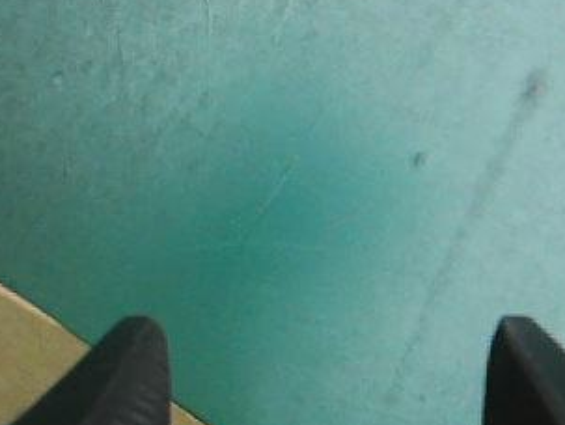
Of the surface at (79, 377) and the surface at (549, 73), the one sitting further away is the surface at (549, 73).
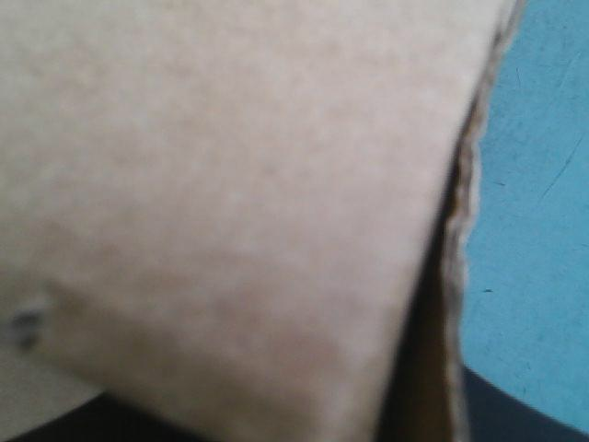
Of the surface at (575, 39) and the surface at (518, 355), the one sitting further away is the surface at (575, 39).
